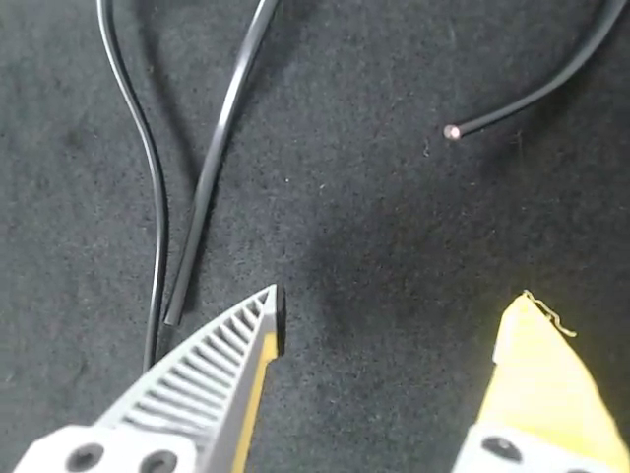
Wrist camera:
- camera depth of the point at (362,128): 14.0 cm
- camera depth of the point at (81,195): 16.4 cm
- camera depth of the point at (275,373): 15.1 cm
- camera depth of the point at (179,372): 9.5 cm
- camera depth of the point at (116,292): 16.3 cm
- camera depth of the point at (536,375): 9.4 cm
